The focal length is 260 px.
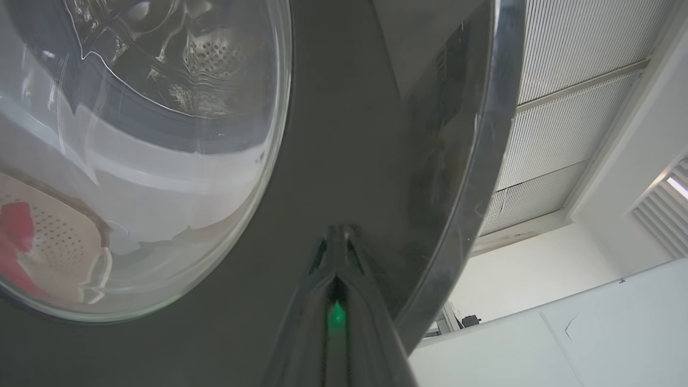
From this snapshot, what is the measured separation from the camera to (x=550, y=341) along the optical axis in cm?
127.8

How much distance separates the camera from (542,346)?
4.213ft

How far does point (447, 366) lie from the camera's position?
4.578 feet

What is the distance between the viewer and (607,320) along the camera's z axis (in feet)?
4.024

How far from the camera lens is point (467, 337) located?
1.420 metres
